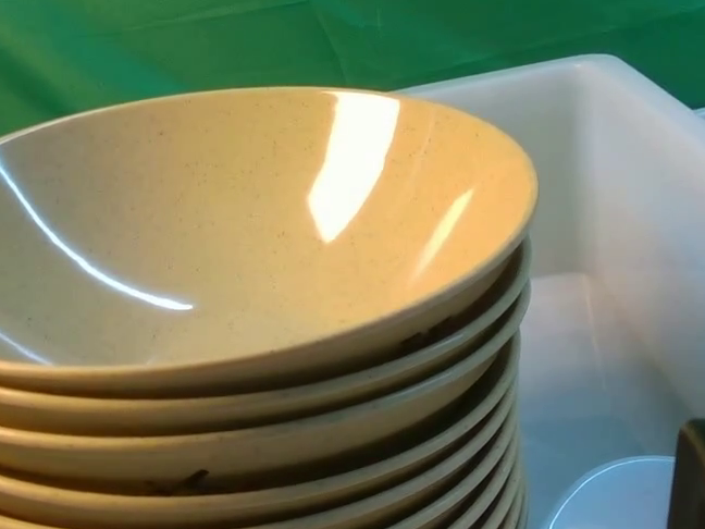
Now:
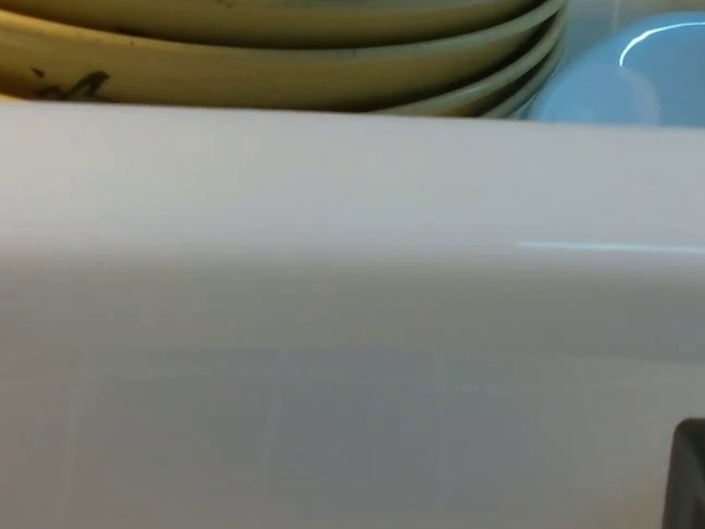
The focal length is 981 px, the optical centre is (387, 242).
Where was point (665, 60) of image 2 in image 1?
[589, 509]
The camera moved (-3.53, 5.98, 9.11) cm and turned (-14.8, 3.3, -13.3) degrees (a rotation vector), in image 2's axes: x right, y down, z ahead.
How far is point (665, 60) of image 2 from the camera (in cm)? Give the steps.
Match in image 1: (589, 509)
Lens distortion: small
Corrected for the turn = (589, 509) rotated by (14.8, -3.3, 13.3) degrees = (489, 281)
Disparity in y = 281 - 60 = 221 px
Pixels from centre = 281 - 242 = 39 px
Depth = (focal length × move down - pixels from centre × move ahead) / disparity = (981 × 5.98 - 39 × 9.11) / 221 = (5866.38 - 355.29) / 221 = 5511.09 / 221 = 24.9 cm
